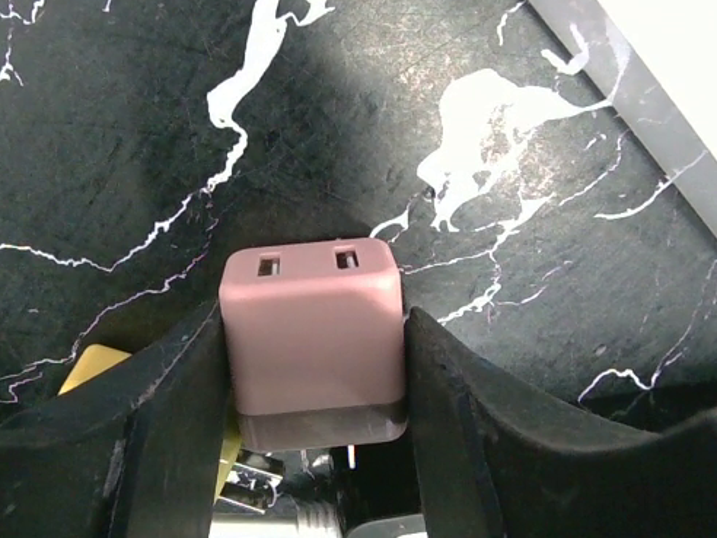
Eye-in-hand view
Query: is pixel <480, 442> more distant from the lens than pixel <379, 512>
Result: No.
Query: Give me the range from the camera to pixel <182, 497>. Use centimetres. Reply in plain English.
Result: Roughly 9.3 cm from the viewpoint.
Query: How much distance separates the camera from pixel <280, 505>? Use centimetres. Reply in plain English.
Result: The camera is 17.4 cm from pixel <280, 505>.
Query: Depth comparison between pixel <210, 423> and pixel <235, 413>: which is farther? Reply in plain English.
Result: Pixel <235, 413> sits farther back.
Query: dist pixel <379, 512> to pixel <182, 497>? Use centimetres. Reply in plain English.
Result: approx 6.8 cm
